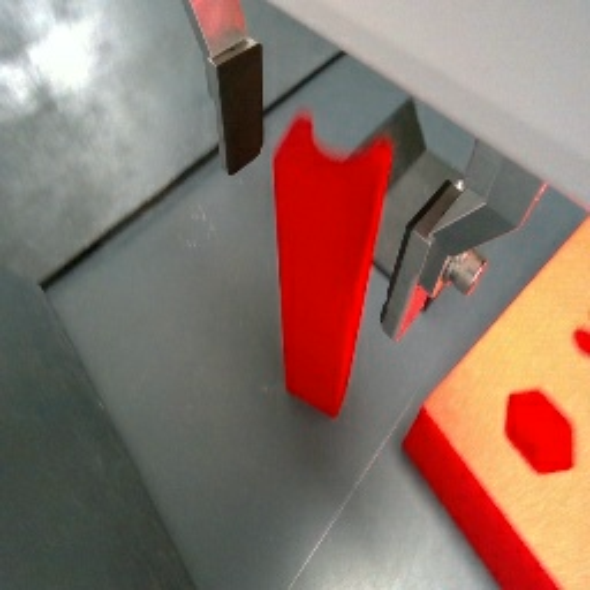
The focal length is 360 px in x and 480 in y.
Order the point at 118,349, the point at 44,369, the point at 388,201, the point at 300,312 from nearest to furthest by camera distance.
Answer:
the point at 300,312 < the point at 44,369 < the point at 118,349 < the point at 388,201

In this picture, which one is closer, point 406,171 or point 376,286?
point 376,286

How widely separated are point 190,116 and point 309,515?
0.279m

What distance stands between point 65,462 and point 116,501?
0.032 meters

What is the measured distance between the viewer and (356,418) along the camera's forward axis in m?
0.242

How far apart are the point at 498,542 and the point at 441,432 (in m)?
0.049

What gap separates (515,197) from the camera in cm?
8.6

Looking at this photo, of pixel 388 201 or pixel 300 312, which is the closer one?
pixel 300 312

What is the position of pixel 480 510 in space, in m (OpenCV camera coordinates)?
(0.099, 0.082, 0.184)

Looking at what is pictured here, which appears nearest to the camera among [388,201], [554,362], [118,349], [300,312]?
[300,312]

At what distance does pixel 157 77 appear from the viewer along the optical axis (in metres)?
0.325

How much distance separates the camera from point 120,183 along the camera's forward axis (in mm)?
313

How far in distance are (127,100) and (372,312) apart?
250 mm

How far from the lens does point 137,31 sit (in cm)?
31.7

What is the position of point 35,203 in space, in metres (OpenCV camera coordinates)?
(-0.200, -0.056, 0.283)

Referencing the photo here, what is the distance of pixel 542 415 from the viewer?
0.197m

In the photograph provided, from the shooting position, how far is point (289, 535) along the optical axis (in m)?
0.212

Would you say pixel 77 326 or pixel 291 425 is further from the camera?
pixel 77 326

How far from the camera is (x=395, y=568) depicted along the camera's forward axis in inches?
8.02

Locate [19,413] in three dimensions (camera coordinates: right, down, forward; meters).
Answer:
(-0.151, 0.049, 0.201)

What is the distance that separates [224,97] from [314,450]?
171mm

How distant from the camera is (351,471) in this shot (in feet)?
0.746

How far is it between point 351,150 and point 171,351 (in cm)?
22.4
